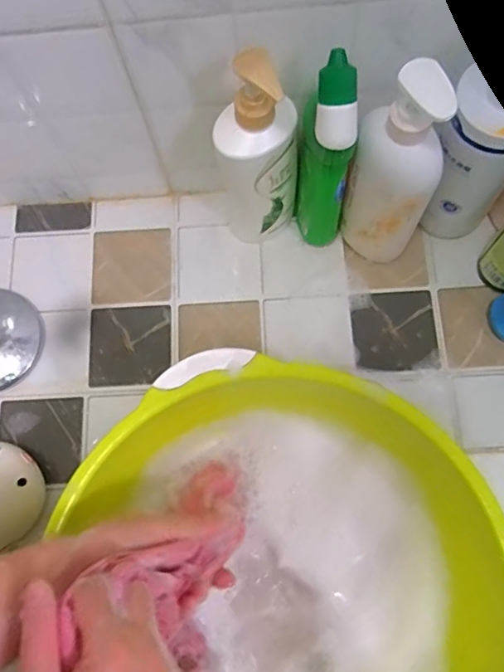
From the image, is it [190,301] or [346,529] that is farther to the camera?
[190,301]

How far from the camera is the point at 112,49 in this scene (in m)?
0.464

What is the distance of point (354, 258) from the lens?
64.1 cm

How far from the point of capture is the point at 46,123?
1.803 feet

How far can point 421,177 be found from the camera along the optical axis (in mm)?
469

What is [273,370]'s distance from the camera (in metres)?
0.455

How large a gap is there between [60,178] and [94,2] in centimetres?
25.1

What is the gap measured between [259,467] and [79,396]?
0.221 m

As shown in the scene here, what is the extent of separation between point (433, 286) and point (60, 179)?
453mm

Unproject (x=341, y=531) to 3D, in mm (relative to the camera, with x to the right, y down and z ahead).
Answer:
(85, 185, 512)

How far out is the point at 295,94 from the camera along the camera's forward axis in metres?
0.515

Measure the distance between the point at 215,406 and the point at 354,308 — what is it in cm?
22.9

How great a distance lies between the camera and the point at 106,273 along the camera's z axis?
653 millimetres

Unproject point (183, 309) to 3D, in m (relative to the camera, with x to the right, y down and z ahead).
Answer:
(-0.080, -0.032, 0.632)

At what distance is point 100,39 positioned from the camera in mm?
451

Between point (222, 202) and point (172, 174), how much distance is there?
6.8 cm

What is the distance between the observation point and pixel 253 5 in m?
0.422

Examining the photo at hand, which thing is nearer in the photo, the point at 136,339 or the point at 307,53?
the point at 307,53

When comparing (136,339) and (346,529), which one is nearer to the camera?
(346,529)

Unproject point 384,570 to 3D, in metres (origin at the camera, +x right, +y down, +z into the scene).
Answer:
(0.123, 0.218, 0.501)

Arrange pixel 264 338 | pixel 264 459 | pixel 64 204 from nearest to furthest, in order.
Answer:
pixel 264 459, pixel 264 338, pixel 64 204

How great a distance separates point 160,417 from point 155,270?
24.5cm

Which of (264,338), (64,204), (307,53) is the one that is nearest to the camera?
(307,53)
